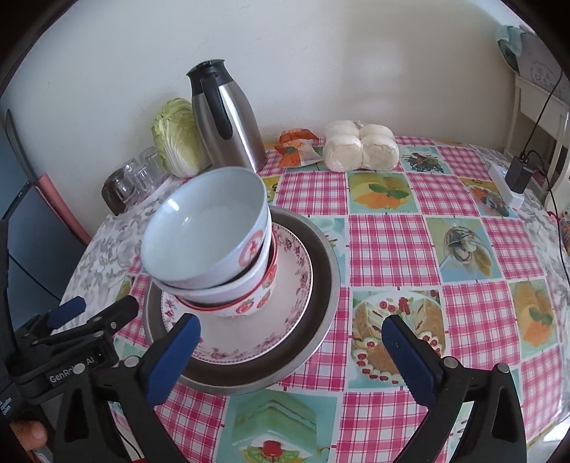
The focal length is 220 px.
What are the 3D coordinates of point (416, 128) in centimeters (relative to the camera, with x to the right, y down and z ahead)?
(35.5, -34.2, 46.5)

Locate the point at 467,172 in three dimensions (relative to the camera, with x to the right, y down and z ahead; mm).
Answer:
(397, -173, 342)

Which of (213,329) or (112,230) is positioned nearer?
(213,329)

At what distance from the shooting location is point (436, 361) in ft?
0.21

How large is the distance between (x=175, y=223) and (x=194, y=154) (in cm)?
36.7

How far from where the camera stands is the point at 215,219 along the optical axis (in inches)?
7.31

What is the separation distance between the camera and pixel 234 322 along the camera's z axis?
225 millimetres

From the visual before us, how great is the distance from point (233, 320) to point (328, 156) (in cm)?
31.9

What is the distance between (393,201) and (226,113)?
343 mm

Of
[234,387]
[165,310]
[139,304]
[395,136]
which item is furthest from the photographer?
[395,136]

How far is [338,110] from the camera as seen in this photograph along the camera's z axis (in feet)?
1.58

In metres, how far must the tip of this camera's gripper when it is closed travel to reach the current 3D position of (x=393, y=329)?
0.06

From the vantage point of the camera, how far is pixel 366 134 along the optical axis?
0.36m

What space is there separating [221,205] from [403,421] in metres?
0.28

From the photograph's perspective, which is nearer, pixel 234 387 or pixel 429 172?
pixel 234 387

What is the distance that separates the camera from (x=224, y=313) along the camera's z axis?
0.18m

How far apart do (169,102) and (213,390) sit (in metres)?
0.56

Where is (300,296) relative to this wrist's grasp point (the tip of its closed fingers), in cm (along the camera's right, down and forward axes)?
(1.0, 1.0, 9.0)

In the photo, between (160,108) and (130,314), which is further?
(160,108)

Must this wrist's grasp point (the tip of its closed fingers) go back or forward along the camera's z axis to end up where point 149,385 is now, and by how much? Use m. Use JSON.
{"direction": "back", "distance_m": 0.074}

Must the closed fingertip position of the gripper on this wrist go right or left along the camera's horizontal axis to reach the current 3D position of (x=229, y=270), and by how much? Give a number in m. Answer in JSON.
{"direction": "left", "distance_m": 0.040}

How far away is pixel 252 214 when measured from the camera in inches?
6.75

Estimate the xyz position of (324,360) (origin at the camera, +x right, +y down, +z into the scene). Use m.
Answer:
(0.038, 0.117, 0.212)

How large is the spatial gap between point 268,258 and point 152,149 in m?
0.66

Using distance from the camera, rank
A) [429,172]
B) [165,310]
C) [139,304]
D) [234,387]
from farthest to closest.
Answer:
1. [429,172]
2. [139,304]
3. [165,310]
4. [234,387]

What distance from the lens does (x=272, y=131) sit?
1.816 feet

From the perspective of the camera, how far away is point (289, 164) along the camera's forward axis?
1.365ft
